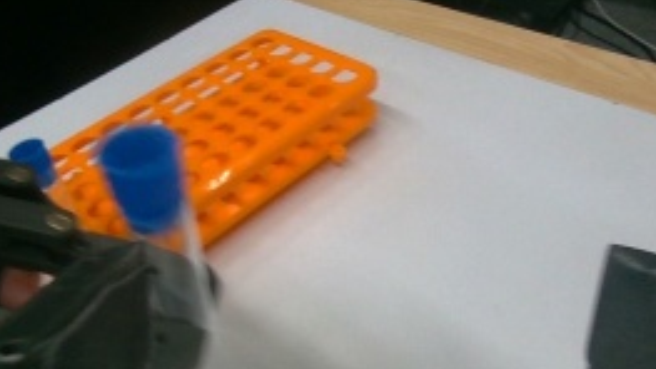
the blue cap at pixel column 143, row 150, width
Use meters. 0.013 m
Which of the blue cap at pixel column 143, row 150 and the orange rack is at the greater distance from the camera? the orange rack
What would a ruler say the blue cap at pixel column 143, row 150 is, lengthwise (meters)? 0.021 m
